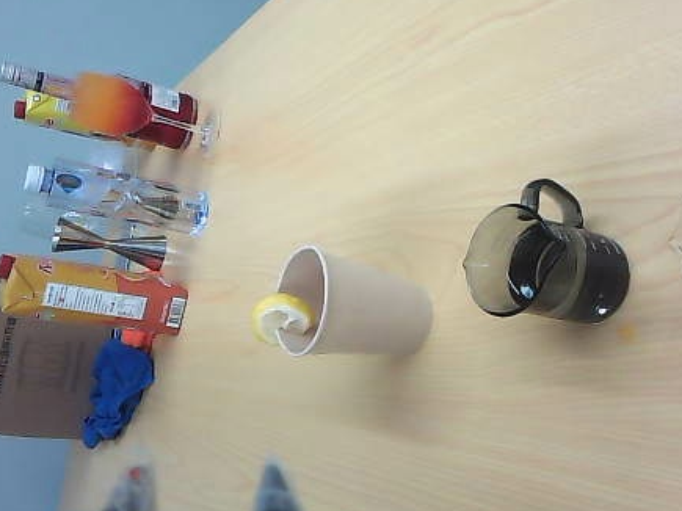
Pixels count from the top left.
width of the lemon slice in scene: 0.028 m
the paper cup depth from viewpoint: 0.478 m
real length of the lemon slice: 0.042 m
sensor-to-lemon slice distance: 0.507 m
